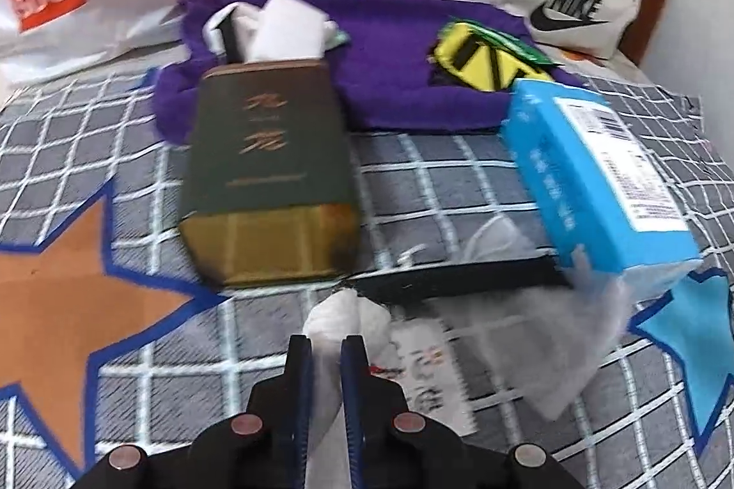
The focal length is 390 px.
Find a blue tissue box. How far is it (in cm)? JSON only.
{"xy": [599, 181], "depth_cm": 17.9}
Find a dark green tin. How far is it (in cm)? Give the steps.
Pixel: (266, 175)
Edges: (181, 180), (353, 164)
Size in the image = √((353 - 181)² + (180 - 164)²) = 173 px
Physical size ≈ 7.5 cm
Depth = focal length · physical size / size in the image = 390 · 7.5 / 173 = 16.9 cm
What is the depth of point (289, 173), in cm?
16.2
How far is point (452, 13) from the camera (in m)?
0.37
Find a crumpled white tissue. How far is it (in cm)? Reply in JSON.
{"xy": [343, 316], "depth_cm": 13.2}
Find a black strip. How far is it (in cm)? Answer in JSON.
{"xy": [458, 284], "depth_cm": 19.7}
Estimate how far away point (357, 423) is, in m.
0.08
